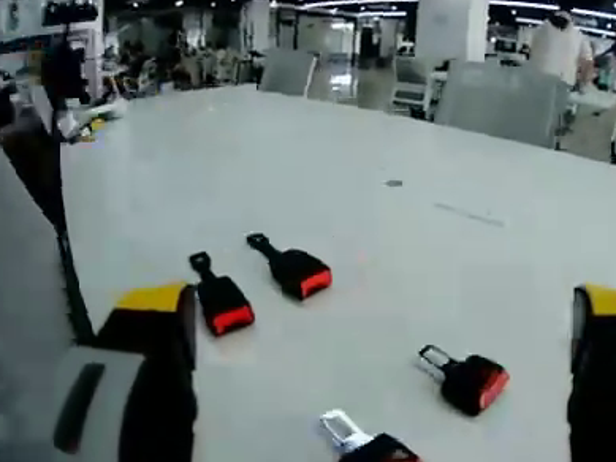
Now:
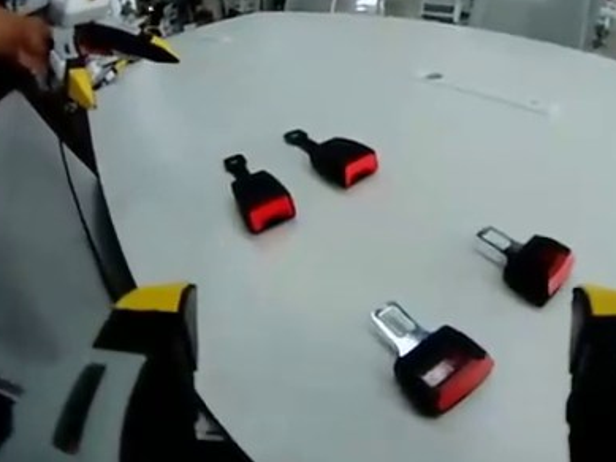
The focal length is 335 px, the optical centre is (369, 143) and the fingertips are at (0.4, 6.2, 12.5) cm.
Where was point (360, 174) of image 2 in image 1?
[315, 288]
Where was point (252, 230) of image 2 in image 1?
[214, 332]
